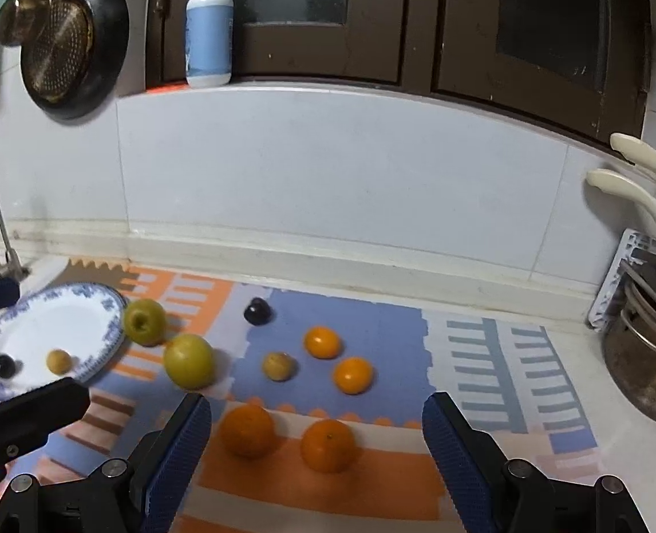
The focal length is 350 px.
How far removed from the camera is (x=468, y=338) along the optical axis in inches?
15.26

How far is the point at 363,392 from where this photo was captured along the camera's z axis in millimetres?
307

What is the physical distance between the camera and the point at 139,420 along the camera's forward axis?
24.7 centimetres

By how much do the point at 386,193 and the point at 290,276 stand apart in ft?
0.54

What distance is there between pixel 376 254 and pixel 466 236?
120mm

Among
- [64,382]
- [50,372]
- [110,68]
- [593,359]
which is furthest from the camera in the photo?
[593,359]

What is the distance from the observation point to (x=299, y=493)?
0.698ft

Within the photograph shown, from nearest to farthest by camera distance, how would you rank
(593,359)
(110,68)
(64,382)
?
1. (64,382)
2. (110,68)
3. (593,359)

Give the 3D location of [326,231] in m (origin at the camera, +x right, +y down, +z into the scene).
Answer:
(-0.002, -0.045, 0.446)

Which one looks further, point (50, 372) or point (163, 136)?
point (163, 136)

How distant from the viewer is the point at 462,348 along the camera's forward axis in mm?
372

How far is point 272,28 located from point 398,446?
498 mm

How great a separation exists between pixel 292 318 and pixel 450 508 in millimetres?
259

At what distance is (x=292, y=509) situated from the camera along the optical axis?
0.654 ft

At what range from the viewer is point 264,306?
1.233ft

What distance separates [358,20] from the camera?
1.224 ft

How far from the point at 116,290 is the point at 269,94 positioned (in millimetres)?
303

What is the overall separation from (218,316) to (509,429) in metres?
0.33

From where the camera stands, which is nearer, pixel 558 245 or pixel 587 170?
pixel 587 170

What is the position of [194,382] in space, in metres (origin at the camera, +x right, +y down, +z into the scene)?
(-0.114, 0.098, 0.275)

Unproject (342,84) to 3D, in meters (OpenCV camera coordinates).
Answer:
(0.020, -0.237, 0.415)

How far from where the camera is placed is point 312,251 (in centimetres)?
45.2

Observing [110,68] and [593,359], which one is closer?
[110,68]
